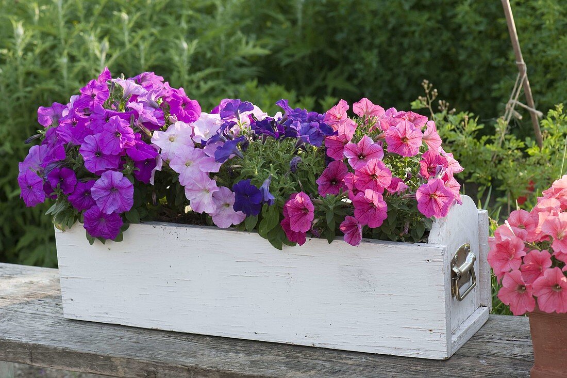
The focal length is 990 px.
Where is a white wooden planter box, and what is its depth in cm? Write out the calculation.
Position in the image: (283, 285)
Edges: (62, 278), (487, 295)
Size in the image = sqrt((487 - 62)^2 + (295 - 278)^2) = 425 px
Physical size ≈ 61.5 cm
Depth = focal length * physical size / size in the image = 990 * 61.5 / 425 = 143.3 cm
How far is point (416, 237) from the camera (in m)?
1.368
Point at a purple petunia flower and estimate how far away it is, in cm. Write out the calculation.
Position in the image: (113, 192)
Edges: (100, 178), (129, 209)
Size in the image = sqrt((129 - 100)^2 + (209 - 178)^2) = 42 px
Physical size ≈ 6.1 cm
Depth = focal length * physical size / size in the image = 990 * 6.1 / 42 = 143.8 cm
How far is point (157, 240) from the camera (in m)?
1.474
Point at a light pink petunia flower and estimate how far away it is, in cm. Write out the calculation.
Position in the image: (516, 293)
Edges: (506, 273), (526, 311)
Size in the image = sqrt((526 - 506)^2 + (311 - 273)^2) = 43 px
Physical size ≈ 5.3 cm
Depth = focal length * physical size / size in the image = 990 * 5.3 / 43 = 122.0 cm
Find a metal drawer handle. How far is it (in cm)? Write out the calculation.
Position in the image: (463, 271)
Edges: (460, 301), (465, 243)
Size in the image = sqrt((465 - 460)^2 + (301 - 243)^2) = 58 px
Physical size ≈ 8.2 cm
Depth = focal length * physical size / size in the image = 990 * 8.2 / 58 = 140.0 cm
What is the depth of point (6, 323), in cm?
156.9
